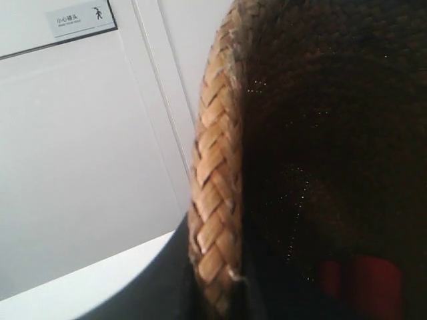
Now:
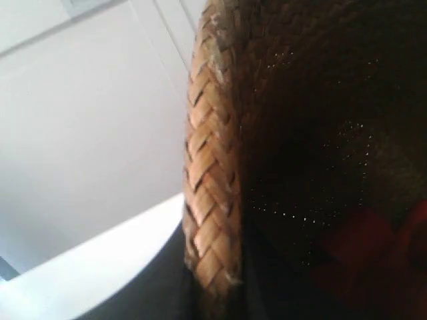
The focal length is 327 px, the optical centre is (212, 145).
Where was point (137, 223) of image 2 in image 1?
[88, 267]
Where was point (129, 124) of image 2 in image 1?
[94, 157]
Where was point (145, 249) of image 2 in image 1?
[93, 298]
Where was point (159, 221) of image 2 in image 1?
[113, 266]
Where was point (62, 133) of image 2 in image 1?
[18, 158]
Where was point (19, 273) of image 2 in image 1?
out of view
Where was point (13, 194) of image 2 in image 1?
out of view
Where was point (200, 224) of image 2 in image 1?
moved
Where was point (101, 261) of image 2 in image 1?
[39, 308]
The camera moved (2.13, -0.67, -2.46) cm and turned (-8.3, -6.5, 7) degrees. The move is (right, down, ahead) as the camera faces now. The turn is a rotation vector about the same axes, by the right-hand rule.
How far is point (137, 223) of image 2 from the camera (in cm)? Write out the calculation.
Same point in image 1: (88, 267)
Lens distortion: small
With the camera's turn undone = (88, 267) rotated by (8.3, 6.5, -7) degrees = (145, 223)
Shift in x = 145 - 137 = 8 px, too small to triangulate
Depth ~ 65.9 cm
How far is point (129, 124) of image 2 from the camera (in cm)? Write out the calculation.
Same point in image 1: (94, 157)
Lens distortion: small
With the camera's turn undone = (94, 157) rotated by (8.3, 6.5, -7) degrees = (134, 122)
Shift in x = 134 - 129 = 5 px, too small to triangulate
Depth ~ 97.2 cm
